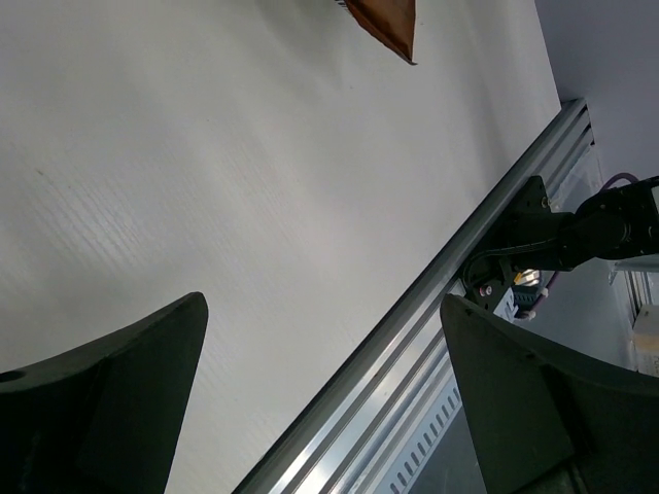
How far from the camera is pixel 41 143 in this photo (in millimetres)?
191

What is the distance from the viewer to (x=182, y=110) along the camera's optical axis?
232mm

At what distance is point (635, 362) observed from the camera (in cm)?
79.9

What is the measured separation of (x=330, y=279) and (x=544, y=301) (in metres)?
0.369

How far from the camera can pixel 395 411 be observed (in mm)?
350

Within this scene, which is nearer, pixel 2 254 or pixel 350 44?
pixel 2 254

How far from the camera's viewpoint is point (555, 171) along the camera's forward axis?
538 millimetres

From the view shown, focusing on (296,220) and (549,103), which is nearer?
(296,220)

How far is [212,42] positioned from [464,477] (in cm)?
45.9

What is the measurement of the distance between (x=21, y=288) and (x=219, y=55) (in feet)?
0.555

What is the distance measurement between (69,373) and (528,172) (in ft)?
1.714

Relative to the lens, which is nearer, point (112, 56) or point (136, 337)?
point (136, 337)

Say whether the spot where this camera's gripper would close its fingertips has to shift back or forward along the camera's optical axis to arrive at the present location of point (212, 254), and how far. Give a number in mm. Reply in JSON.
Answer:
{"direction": "forward", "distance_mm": 96}

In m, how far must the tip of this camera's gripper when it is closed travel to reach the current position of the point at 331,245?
0.155

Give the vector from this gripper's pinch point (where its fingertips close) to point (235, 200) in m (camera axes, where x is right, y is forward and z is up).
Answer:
(-0.059, 0.104, 0.051)

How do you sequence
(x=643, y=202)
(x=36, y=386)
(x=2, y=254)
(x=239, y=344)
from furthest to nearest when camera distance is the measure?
(x=643, y=202)
(x=239, y=344)
(x=2, y=254)
(x=36, y=386)

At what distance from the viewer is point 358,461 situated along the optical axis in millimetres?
323

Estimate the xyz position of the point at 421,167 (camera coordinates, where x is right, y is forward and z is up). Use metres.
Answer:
(0.083, 0.367, 0.077)

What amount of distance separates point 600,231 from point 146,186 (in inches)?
14.51

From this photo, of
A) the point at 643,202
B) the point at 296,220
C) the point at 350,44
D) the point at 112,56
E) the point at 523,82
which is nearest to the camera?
the point at 112,56

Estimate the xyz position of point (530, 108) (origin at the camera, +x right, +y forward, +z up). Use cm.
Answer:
(25.1, 50.0, 17.9)

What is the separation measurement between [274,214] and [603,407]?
0.229 metres

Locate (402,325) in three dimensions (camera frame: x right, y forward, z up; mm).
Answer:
(63, 354, -66)

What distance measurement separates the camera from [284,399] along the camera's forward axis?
28.0cm

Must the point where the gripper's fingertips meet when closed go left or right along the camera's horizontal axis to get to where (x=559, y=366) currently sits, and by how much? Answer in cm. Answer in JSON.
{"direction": "right", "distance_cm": 4.8}

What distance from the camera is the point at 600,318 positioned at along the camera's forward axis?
670mm

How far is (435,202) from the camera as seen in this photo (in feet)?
1.251
